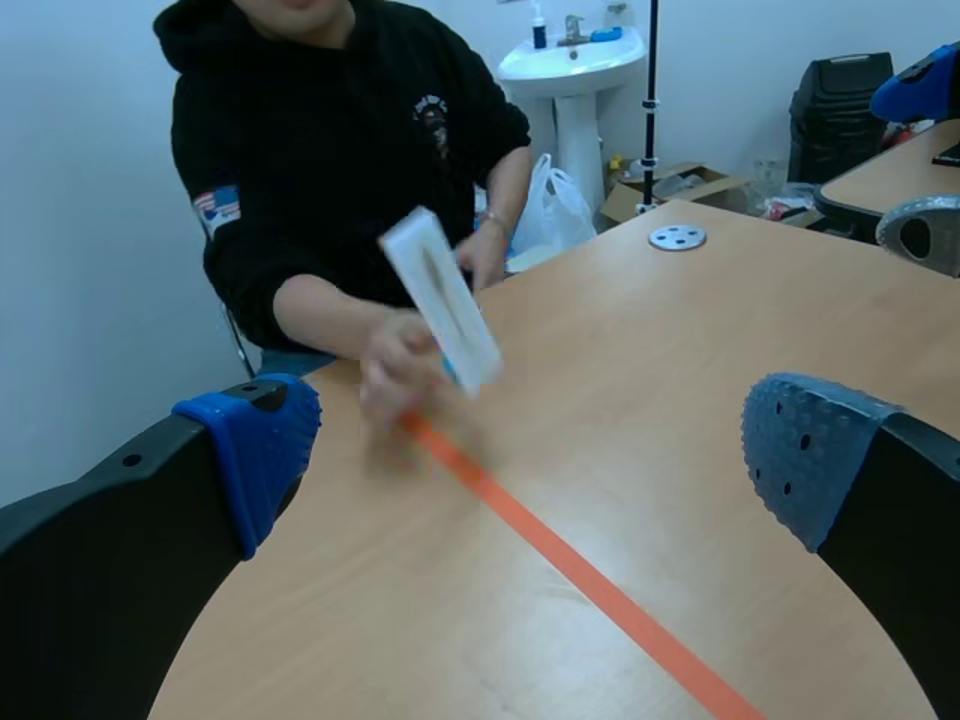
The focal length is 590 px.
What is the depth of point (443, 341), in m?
0.443
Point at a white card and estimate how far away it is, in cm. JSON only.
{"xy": [417, 251], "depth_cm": 41.5}
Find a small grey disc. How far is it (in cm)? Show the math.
Pixel: (675, 239)
Edges: (650, 238), (705, 238)
Size in pixels = 705 - 650 = 55 px
Physical size ≈ 7.4 cm
Distance = focal length * physical size / size in pixels = 590 * 7.4 / 55 = 79.4 cm
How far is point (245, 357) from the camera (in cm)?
108.4
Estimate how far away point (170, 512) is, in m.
0.080
